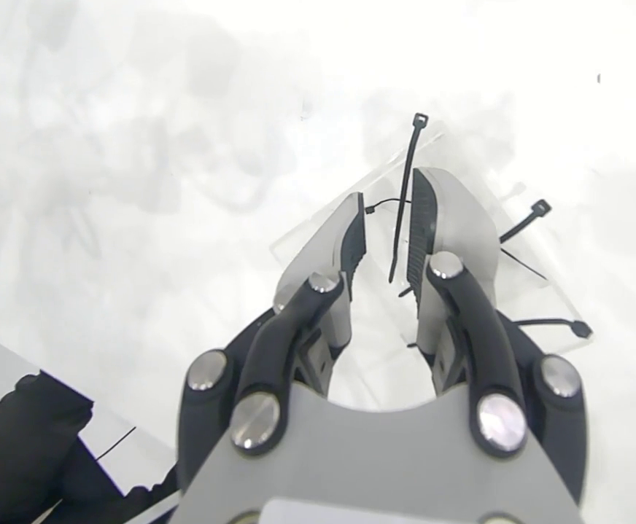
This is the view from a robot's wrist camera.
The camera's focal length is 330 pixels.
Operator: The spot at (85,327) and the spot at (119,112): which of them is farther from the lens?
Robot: spot at (85,327)
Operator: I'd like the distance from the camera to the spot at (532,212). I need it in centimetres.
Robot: 13.2
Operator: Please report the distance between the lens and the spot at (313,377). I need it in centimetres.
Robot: 8.7
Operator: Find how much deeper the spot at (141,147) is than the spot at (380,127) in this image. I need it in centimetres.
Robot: 7.6
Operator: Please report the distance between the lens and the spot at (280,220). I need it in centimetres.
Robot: 19.7
